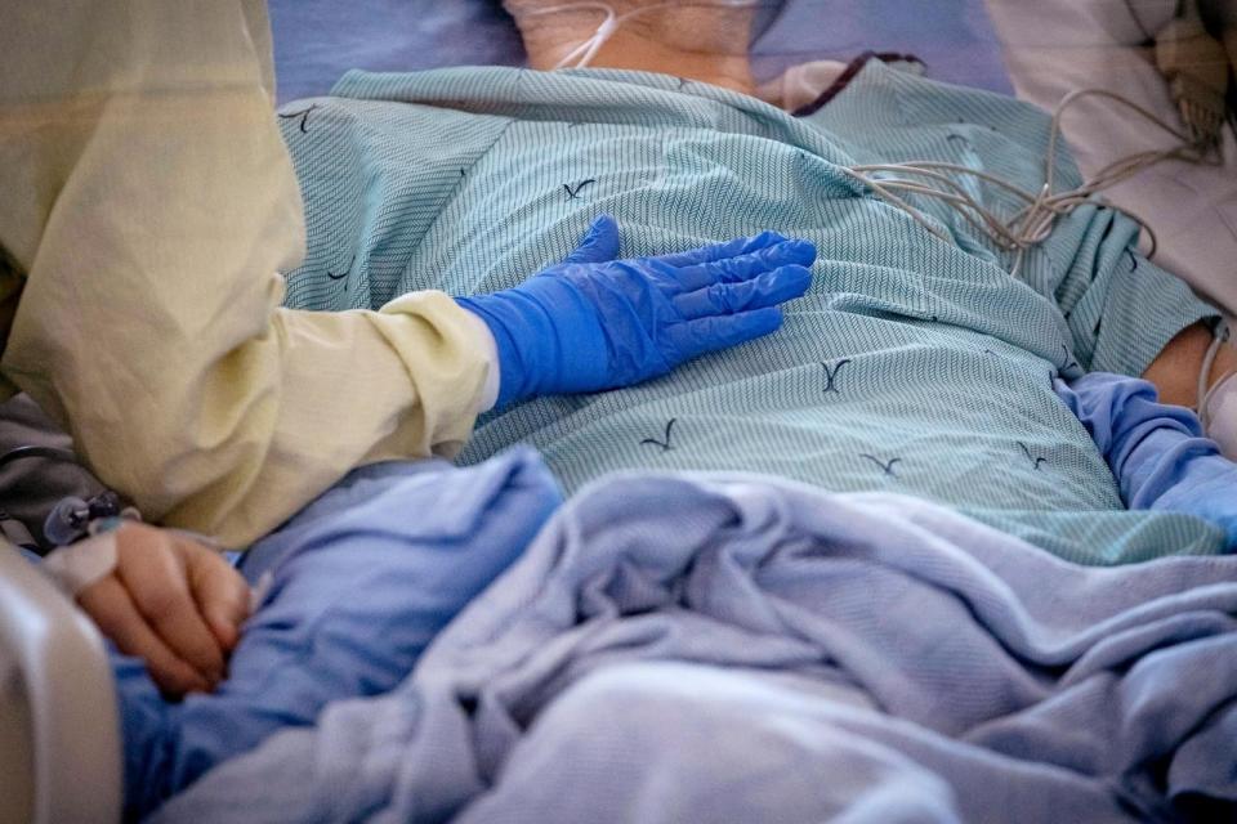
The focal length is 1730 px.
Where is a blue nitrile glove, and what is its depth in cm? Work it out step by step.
Location: (637, 310)
Endpoints: (498, 344), (807, 269)
Apparent span = √((807 − 498)² + (344 − 269)²) = 318 px
True span ≈ 19.5 cm
Distance = focal length × true span ÷ apparent span = 1730 × 19.5 ÷ 318 = 106.1 cm
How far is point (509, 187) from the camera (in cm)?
121.0
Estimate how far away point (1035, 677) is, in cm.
86.1
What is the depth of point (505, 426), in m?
1.071
